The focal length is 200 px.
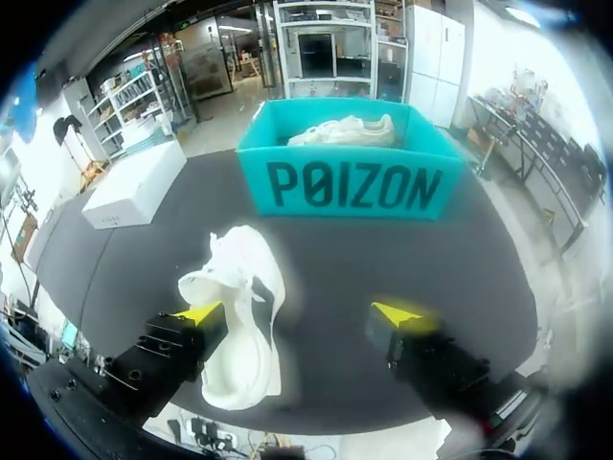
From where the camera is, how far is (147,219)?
17.23 inches

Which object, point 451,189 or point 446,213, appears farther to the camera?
point 446,213

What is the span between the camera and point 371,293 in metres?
0.303

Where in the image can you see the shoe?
(240, 307)

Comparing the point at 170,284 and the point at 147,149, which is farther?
the point at 147,149

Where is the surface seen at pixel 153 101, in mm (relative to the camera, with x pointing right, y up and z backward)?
(-2507, 2256, -2220)

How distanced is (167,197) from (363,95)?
2.738 m

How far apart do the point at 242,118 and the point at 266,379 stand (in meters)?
3.332

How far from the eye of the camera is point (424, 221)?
373 mm

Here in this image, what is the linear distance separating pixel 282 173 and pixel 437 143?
0.340 metres

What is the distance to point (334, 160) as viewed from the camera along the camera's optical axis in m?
0.296

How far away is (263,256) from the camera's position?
30.6 cm

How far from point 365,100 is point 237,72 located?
6115 millimetres

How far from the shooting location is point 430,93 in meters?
1.848

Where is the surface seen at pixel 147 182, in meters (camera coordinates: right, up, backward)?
(-0.416, 0.136, -0.423)

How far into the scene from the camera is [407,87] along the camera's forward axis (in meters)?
1.908

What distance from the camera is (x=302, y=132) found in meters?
0.537

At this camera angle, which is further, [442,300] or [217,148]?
[217,148]
